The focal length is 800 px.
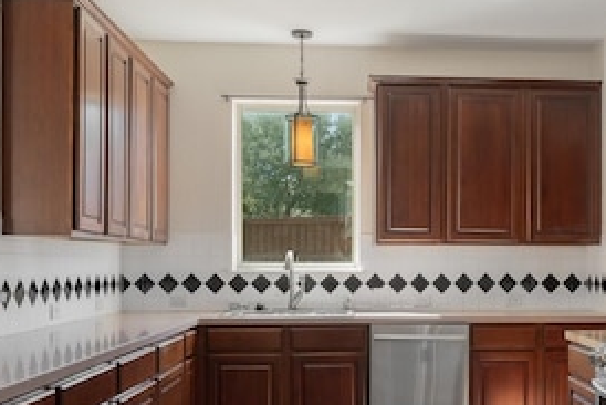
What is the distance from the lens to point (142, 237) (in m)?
4.86

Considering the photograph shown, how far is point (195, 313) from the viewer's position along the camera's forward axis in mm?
5303

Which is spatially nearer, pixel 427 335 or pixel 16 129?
pixel 16 129

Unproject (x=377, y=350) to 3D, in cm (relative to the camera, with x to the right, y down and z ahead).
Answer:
(44, 89, 474)

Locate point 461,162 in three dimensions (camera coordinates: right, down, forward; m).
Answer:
(1.03, -0.26, 5.17)

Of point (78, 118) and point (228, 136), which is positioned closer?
point (78, 118)

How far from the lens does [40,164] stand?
3.76m

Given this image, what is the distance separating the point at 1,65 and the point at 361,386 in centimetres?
251

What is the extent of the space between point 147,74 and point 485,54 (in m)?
2.23

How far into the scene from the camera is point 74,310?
15.2 feet

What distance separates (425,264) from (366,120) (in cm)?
107

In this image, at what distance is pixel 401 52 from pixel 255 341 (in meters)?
2.24

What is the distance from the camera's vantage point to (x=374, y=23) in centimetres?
507

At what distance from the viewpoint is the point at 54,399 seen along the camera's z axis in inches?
100

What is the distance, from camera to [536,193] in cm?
512

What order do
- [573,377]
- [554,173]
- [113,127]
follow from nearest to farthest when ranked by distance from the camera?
[573,377], [113,127], [554,173]

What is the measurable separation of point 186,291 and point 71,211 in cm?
194

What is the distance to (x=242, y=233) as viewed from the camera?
5649mm

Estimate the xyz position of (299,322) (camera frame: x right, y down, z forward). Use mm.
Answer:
(-15, 711, 4774)

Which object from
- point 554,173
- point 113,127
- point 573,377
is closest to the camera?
point 573,377

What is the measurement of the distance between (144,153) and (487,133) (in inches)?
83.3

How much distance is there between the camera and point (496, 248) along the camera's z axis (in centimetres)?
544

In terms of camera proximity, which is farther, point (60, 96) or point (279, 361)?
point (279, 361)
